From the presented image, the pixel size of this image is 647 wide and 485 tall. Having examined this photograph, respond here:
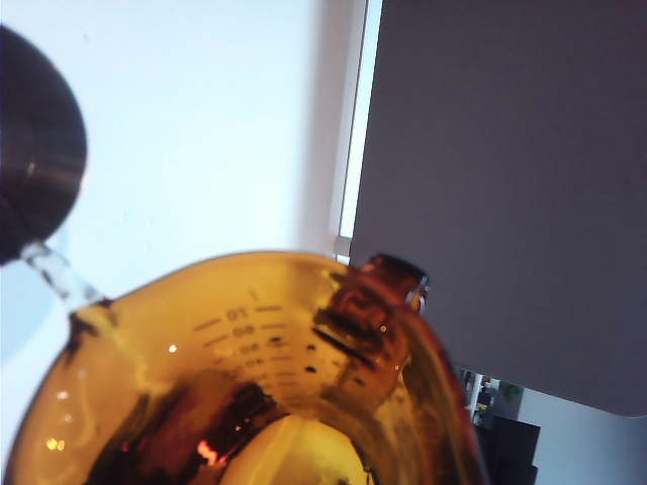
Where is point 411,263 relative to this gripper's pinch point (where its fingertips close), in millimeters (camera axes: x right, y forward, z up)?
(98, 398, 13)

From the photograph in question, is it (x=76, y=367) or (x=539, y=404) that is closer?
(x=76, y=367)

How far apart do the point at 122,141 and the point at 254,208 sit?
0.450 feet

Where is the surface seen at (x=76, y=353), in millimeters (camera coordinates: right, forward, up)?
(-35, 64, -15)

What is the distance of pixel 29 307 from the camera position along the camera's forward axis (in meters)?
0.220

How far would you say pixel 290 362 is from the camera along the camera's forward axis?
0.299ft

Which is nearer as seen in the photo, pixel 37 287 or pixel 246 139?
pixel 37 287

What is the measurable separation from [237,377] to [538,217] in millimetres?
403

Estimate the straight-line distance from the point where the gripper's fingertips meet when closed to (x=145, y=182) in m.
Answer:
0.212

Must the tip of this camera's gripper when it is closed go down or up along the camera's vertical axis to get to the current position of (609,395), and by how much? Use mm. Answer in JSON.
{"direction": "down", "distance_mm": 103}

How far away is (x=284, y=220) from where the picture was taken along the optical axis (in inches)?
16.63

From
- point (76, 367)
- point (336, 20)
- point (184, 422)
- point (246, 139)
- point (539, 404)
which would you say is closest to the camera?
point (76, 367)

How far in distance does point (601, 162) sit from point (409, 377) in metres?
0.401

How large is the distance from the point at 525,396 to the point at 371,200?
359.9 centimetres

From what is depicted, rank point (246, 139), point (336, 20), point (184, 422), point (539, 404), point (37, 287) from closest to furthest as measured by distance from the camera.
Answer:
point (184, 422), point (37, 287), point (246, 139), point (336, 20), point (539, 404)

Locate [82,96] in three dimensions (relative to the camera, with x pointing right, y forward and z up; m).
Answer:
(-0.120, 0.225, 0.070)

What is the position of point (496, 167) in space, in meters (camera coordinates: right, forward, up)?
(0.160, 0.440, 0.071)

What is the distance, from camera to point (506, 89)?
1.403ft

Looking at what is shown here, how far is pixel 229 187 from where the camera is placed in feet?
1.121

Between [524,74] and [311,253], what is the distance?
0.264 meters

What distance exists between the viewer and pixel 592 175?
40.3 centimetres

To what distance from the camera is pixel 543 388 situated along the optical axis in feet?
1.463

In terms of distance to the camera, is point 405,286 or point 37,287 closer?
point 405,286

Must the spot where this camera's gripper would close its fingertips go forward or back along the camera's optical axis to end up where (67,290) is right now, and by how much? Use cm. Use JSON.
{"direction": "forward", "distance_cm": 14.1}

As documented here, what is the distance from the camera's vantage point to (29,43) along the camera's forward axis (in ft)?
0.648

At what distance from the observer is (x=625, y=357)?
409 millimetres
